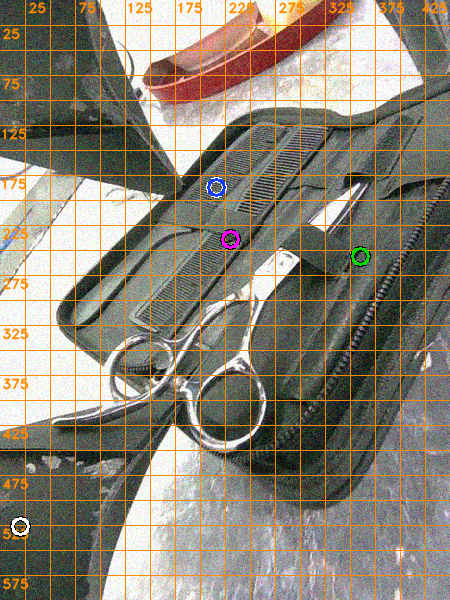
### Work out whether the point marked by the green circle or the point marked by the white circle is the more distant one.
The point marked by the green circle.

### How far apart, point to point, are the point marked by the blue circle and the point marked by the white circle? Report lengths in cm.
22.3 cm.

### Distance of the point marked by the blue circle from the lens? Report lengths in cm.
25.3 cm.

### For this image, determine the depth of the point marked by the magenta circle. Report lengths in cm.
21.4 cm.

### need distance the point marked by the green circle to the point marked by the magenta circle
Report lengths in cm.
8.5 cm.

